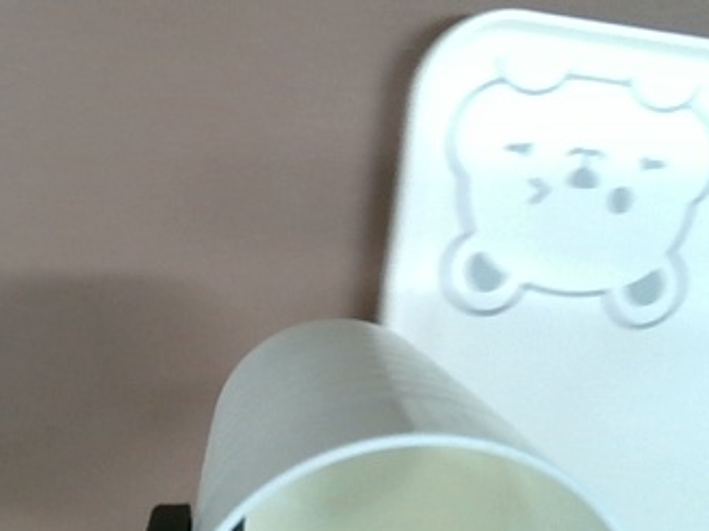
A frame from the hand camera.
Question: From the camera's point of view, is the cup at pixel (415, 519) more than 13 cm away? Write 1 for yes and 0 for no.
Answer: 1

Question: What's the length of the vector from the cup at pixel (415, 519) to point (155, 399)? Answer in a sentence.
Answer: The actual distance between the cup at pixel (415, 519) and point (155, 399) is close to 11.3 cm.

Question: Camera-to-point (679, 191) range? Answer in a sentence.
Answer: The distance from the camera to point (679, 191) comes out to 31.7 cm.

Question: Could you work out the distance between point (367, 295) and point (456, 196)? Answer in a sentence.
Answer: Taking depth into account, point (367, 295) and point (456, 196) are 4.6 cm apart.

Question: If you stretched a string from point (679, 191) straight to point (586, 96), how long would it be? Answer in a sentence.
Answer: The distance separating point (679, 191) and point (586, 96) is roughly 5.1 cm.

